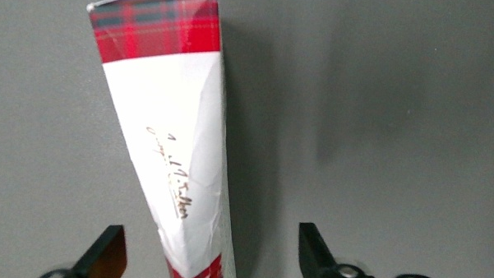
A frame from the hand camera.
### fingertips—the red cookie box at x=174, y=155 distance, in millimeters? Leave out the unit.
78

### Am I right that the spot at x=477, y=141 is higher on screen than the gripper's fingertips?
yes

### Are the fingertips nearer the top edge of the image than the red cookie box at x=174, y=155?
no

